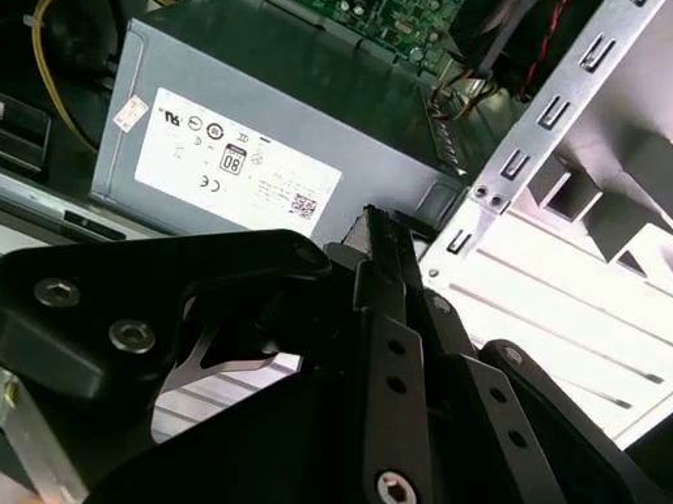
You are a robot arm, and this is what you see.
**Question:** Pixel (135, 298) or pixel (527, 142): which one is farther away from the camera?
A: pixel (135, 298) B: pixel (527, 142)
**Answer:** B

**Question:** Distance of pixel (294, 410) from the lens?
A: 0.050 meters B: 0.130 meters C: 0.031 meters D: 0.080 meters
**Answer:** D

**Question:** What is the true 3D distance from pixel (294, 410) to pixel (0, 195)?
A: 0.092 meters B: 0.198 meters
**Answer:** B

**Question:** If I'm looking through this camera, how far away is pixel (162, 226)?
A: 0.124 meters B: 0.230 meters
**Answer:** B

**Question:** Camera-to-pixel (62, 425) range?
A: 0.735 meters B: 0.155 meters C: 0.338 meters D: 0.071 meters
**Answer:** D

